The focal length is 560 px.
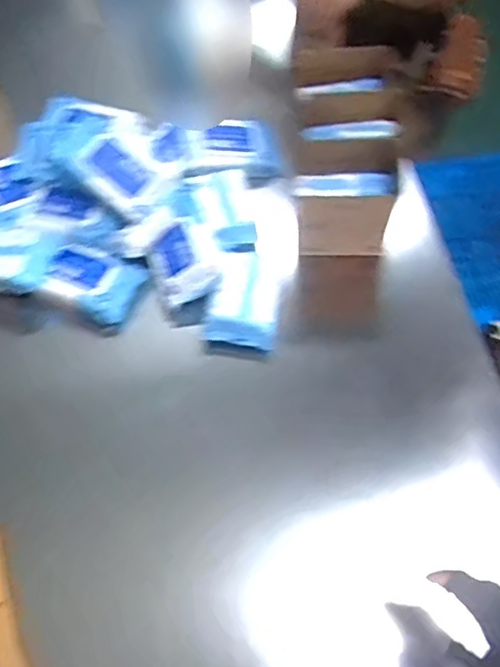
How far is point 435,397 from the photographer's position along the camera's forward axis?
85.3 cm

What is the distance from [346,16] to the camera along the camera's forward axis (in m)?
1.310

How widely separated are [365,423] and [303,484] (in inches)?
5.05

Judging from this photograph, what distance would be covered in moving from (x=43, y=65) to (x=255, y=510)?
2.122 metres

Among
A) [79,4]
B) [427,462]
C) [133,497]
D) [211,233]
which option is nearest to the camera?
[427,462]

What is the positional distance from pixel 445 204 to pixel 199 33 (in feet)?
3.552

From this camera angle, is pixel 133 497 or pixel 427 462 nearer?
pixel 427 462

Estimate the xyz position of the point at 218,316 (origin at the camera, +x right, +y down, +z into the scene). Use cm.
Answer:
(-4.9, -2.7, 87.6)

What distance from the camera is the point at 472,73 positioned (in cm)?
224.7

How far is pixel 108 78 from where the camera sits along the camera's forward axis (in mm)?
2277

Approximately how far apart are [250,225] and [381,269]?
0.775 ft

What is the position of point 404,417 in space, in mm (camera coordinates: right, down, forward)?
(229, 124, 831)

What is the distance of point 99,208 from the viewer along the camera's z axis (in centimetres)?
96.2

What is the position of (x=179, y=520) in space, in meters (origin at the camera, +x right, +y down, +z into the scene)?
(-0.109, 0.291, 0.875)

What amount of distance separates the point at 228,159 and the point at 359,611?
808mm

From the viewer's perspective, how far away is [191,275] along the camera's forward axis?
0.902 m

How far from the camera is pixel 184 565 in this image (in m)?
0.870

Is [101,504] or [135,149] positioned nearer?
[101,504]

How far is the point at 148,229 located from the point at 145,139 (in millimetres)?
235

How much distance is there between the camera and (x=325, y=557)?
82.7 cm

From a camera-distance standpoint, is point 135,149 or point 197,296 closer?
point 197,296

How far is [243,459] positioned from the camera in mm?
855

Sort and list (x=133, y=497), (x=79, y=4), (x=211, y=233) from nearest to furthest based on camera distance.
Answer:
(x=133, y=497), (x=211, y=233), (x=79, y=4)
